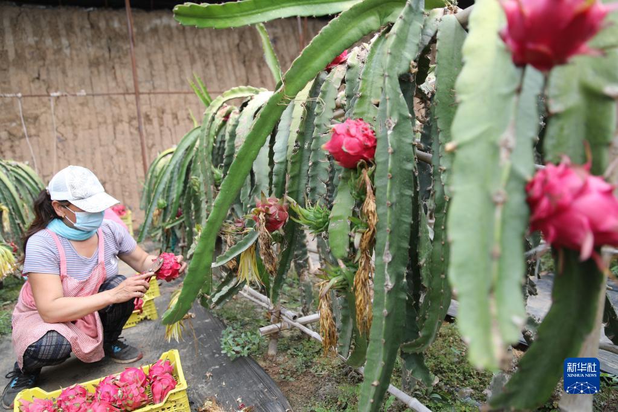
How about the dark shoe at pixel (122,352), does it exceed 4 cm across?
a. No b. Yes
b
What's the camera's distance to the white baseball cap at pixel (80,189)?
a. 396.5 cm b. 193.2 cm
b
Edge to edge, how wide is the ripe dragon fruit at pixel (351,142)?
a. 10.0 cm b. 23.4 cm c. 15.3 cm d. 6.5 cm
a
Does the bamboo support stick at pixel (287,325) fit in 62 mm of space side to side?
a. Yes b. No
a
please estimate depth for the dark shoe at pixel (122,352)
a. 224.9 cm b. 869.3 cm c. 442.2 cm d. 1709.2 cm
a
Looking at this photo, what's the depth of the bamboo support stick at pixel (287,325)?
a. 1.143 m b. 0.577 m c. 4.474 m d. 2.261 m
d
